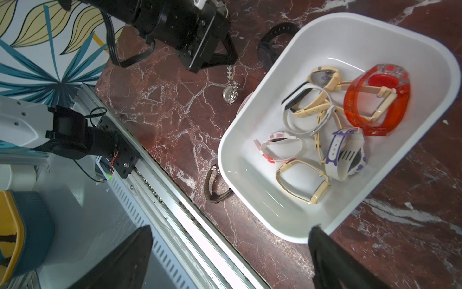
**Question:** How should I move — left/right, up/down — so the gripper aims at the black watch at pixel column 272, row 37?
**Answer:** 79 millimeters right / 114 millimeters up.

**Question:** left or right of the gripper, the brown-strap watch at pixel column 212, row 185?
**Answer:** Left.

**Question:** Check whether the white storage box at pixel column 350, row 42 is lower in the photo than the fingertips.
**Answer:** No.

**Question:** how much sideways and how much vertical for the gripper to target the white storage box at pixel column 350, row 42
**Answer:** 158 millimeters right / 102 millimeters up.

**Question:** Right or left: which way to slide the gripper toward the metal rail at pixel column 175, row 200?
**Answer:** Left.

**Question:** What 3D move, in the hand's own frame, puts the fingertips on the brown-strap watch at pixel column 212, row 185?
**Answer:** 29 millimeters left / 115 millimeters down / 177 millimeters forward.

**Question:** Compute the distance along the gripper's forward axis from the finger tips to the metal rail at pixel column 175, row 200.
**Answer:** 187 millimeters.

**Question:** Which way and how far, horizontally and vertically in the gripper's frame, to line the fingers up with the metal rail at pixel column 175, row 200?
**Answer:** 108 millimeters left / 161 millimeters down.

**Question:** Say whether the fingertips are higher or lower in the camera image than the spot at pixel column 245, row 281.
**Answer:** Higher.

